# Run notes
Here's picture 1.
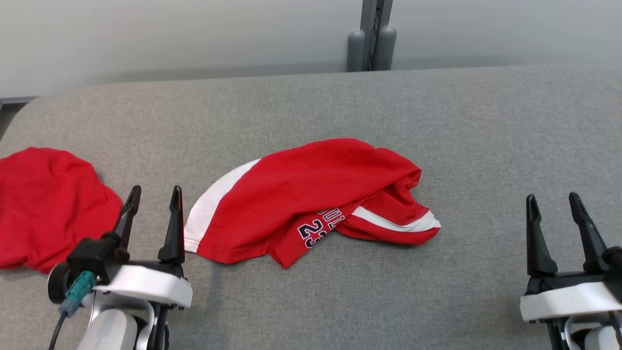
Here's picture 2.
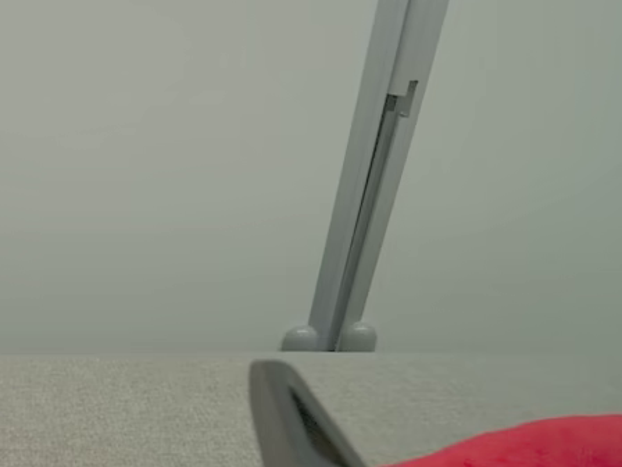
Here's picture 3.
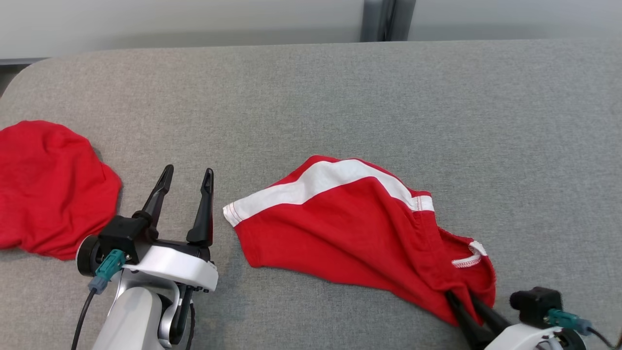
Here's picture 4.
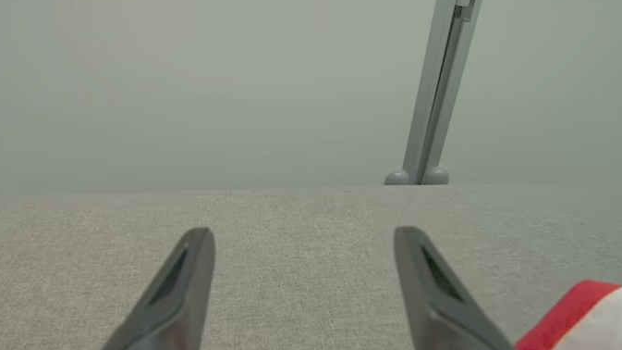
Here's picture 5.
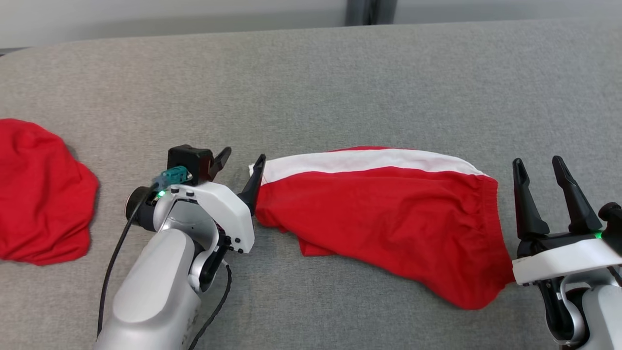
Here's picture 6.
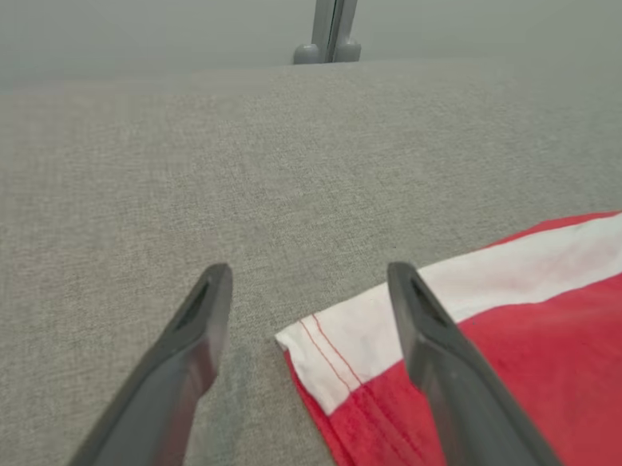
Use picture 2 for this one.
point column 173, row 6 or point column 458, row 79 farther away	Point column 458, row 79
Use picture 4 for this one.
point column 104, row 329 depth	230 millimeters
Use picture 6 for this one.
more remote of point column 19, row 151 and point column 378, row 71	Point column 378, row 71
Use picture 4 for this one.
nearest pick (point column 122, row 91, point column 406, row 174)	Point column 122, row 91
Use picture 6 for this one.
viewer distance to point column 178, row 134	230 millimeters
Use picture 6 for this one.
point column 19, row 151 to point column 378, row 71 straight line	249 millimeters
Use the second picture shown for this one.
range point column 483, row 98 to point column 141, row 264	380 millimeters
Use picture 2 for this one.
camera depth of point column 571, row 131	808 millimeters
